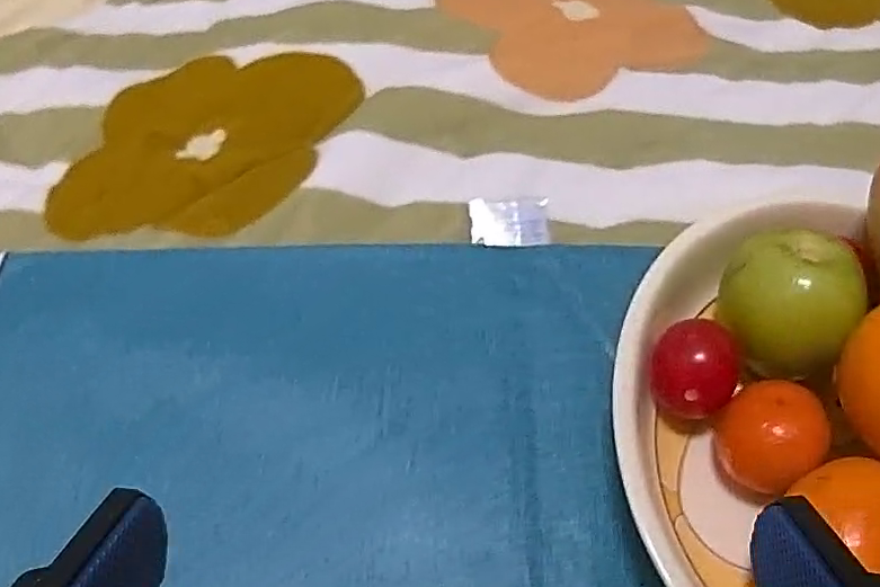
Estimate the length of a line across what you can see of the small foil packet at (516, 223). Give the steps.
Real size ≈ 6.1 cm
Edge pixels: (470, 223), (548, 223)
Size in pixels = 548 - 470 = 78 px
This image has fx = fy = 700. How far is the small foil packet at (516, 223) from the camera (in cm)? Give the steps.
Distance = focal length × real size / size in pixels = 700 × 6.1 / 78 = 54.7 cm
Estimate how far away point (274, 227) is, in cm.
50.0
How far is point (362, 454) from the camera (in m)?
0.222
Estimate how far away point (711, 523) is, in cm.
20.2
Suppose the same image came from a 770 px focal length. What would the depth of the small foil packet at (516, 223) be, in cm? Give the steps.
Distance = focal length × real size / size in pixels = 770 × 6.1 / 78 = 60.2 cm
